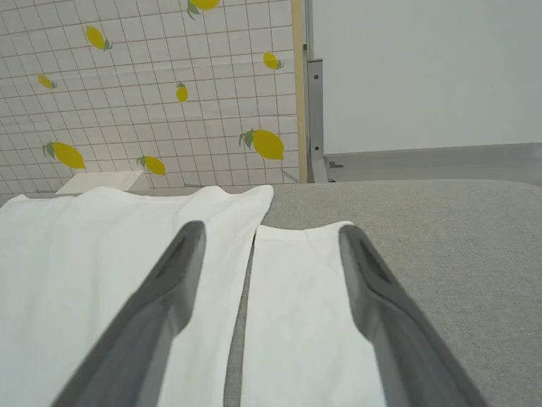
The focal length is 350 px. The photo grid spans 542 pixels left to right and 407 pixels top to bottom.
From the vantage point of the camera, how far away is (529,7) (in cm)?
86.0

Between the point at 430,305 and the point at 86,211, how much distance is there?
14.58 inches

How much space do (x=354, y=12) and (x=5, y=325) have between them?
965mm

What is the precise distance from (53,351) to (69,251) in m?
0.12

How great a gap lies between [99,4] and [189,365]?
2.802ft

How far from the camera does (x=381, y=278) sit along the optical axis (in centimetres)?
9.0

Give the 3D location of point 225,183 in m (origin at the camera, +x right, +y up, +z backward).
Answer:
(-0.132, 0.058, -1.006)

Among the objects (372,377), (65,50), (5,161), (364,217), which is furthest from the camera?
(5,161)

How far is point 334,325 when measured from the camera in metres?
0.25

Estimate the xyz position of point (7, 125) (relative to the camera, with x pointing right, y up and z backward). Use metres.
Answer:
(-0.766, 0.227, -0.960)

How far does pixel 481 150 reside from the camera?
1084mm

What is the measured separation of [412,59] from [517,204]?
0.71 metres

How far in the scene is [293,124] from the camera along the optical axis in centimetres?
89.9

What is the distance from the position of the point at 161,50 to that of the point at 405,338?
0.89 meters

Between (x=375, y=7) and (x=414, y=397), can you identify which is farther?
(x=375, y=7)

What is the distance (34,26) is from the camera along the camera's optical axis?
2.630 ft

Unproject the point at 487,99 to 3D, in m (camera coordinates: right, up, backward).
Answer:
(0.623, 0.298, -0.998)

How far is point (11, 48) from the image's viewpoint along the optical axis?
83.3 cm

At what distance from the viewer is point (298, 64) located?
2.674 ft

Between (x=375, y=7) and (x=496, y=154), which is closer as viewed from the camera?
(x=375, y=7)

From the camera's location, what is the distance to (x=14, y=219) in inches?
15.98

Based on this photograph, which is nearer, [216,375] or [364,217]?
[216,375]

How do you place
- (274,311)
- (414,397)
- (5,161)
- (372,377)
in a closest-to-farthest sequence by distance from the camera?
1. (414,397)
2. (372,377)
3. (274,311)
4. (5,161)
